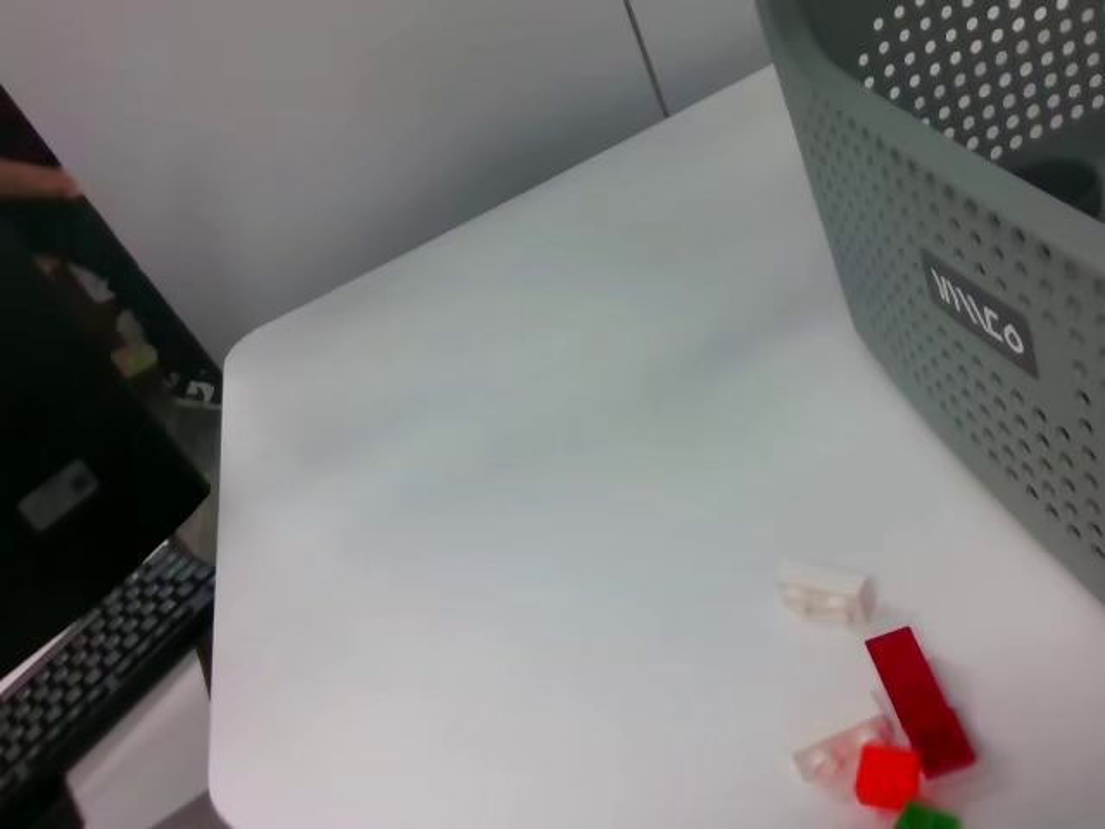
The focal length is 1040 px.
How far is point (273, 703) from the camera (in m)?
0.444
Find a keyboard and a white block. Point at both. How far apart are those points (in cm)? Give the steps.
Keyboard: at (94, 674), depth ~ 79.8 cm
White block: at (826, 593), depth ~ 36.3 cm
Difference across the image ~ 46.4 cm
Depth difference = 79.8 - 36.3 = 43.5 cm
Total distance = sqrt(difference across the image**2 + depth difference**2) = sqrt(46.4**2 + 43.5**2) = 63.6 cm
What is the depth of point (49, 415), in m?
0.680
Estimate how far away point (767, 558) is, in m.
0.397
